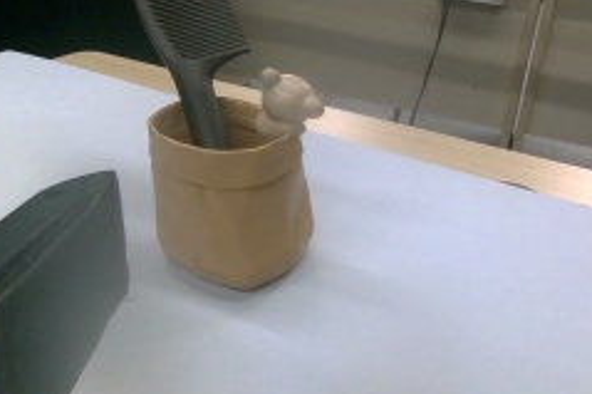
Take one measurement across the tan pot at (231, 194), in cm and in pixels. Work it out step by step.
Physical span ≈ 10.5 cm
Edge pixels: (223, 100), (241, 288)
Span in pixels = √((241 - 223)² + (288 - 100)²) = 189 px
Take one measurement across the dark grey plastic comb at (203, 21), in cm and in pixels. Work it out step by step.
Physical span ≈ 4.9 cm
Edge pixels: (152, 39), (232, 12)
Span in pixels = √((232 - 152)² + (39 - 12)²) = 84 px
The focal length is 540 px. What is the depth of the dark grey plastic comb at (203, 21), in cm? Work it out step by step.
Distance = focal length · physical span / span in pixels = 540 · 4.9 / 84 = 31.5 cm
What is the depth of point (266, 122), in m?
0.267
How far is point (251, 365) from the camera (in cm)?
23.2
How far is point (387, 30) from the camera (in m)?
1.527
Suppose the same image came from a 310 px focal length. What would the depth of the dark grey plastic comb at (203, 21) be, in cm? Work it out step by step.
Distance = focal length · physical span / span in pixels = 310 · 4.9 / 84 = 18.1 cm
